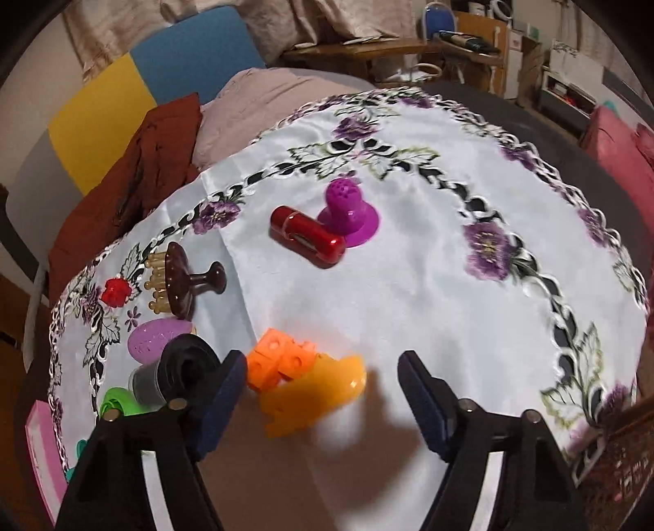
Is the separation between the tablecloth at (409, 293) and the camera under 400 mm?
Yes.

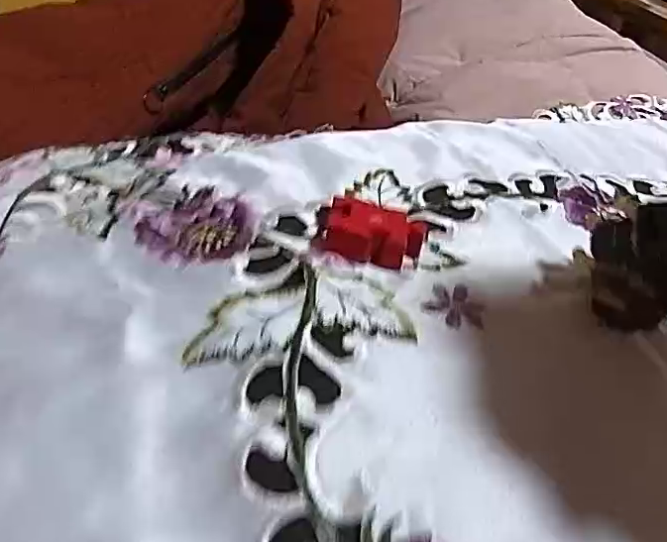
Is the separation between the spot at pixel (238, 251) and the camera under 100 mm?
No.

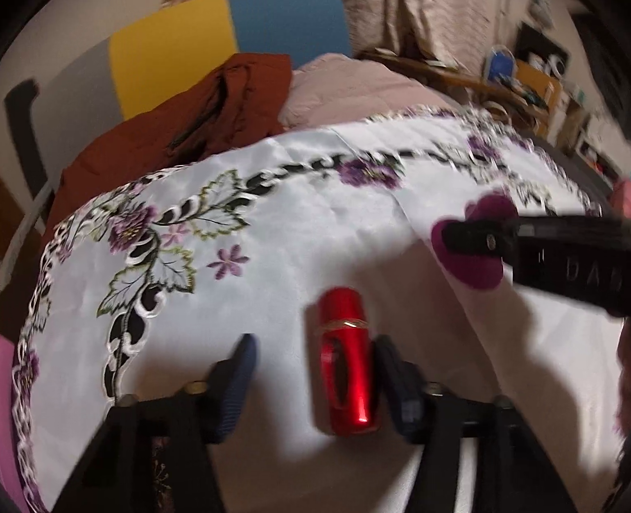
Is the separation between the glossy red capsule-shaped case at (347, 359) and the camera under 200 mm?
Yes.

